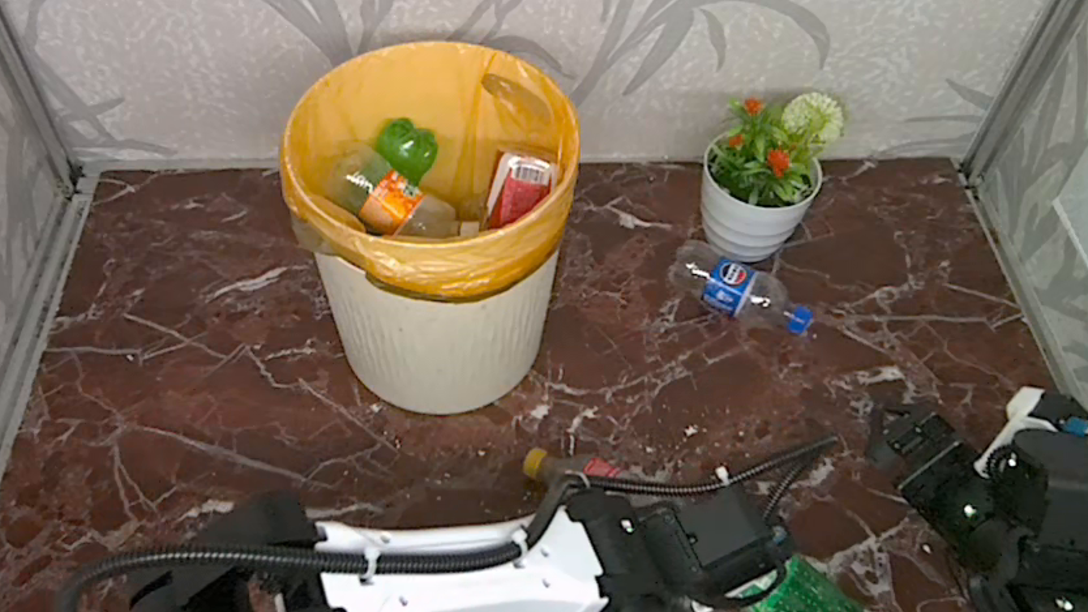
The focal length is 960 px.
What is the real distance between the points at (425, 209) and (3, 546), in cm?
51.6
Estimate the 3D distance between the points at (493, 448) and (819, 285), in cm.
43.5
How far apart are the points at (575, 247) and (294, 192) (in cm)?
44.0
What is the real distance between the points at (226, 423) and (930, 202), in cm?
88.4
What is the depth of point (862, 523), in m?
0.93
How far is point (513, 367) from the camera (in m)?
1.03
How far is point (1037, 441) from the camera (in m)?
0.67
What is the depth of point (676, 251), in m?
1.09
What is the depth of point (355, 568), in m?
0.48
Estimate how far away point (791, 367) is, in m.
1.05
